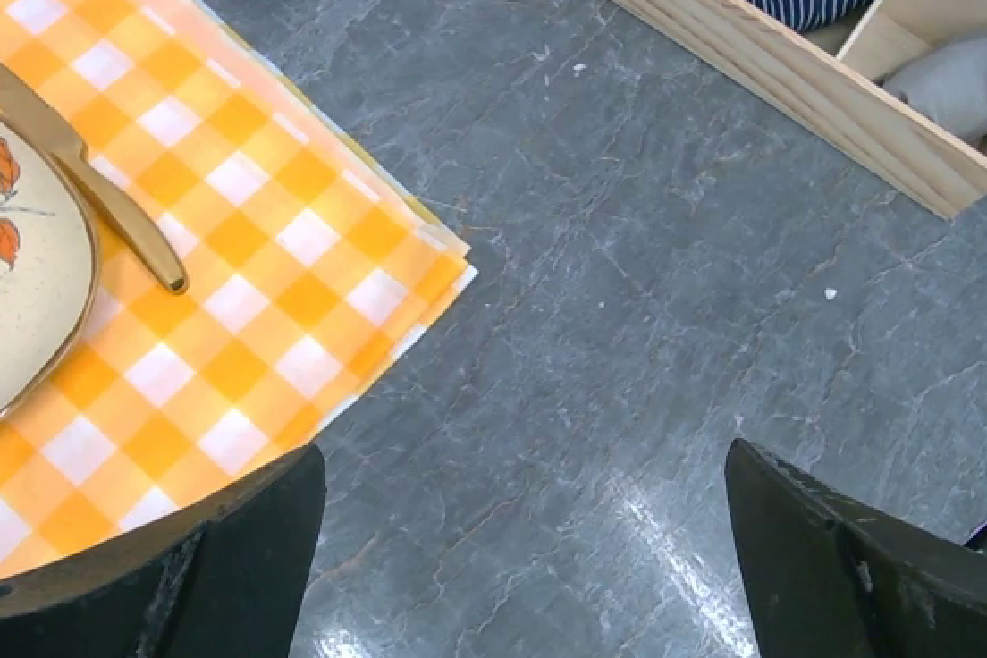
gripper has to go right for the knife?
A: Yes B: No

B: No

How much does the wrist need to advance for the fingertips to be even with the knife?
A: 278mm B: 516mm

A: 278mm

